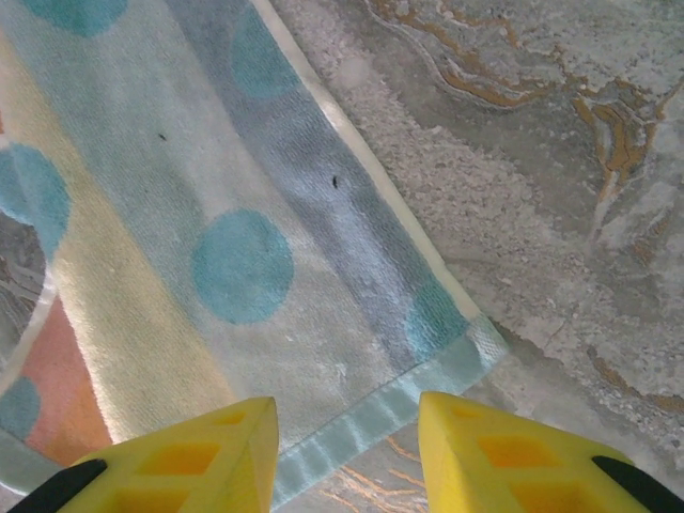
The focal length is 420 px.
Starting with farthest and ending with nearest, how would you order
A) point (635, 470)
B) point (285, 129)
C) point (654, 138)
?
point (285, 129) → point (654, 138) → point (635, 470)

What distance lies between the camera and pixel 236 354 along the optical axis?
16.6cm

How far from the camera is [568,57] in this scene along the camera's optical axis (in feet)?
0.451

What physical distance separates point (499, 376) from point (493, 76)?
10.3 cm

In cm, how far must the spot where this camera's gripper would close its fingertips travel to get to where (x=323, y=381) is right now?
6.4

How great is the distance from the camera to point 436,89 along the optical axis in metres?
0.149

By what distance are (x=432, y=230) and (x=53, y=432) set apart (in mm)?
191

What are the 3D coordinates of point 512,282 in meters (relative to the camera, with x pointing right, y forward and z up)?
(0.057, 0.140, -0.009)

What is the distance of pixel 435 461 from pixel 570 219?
0.310ft

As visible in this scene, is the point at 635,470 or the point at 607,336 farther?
the point at 607,336

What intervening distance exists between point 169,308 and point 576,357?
0.506ft

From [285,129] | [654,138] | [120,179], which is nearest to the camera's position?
[654,138]

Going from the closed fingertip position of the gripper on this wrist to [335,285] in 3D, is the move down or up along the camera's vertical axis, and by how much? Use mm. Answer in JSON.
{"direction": "up", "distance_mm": 25}

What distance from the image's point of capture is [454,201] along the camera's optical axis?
146 mm

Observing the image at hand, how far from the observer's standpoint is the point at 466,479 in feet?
0.198

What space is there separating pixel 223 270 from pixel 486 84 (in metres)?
0.121

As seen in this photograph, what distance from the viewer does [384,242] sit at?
152 mm

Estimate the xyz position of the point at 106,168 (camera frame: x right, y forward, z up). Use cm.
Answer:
(-10.7, 18.7, 4.0)

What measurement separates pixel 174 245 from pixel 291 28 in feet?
0.330

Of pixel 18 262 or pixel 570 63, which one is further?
pixel 18 262

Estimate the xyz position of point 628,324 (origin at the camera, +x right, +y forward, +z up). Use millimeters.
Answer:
(90, 130, -21)

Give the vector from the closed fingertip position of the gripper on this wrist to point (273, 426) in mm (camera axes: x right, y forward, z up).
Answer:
(-16, -3, -2)

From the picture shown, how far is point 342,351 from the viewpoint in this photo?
0.155 m

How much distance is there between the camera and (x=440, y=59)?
0.149 meters

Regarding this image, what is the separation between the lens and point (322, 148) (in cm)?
16.0

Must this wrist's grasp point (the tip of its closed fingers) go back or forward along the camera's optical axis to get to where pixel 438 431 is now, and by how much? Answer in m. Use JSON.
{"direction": "back", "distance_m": 0.017}

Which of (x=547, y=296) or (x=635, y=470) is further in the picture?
(x=547, y=296)
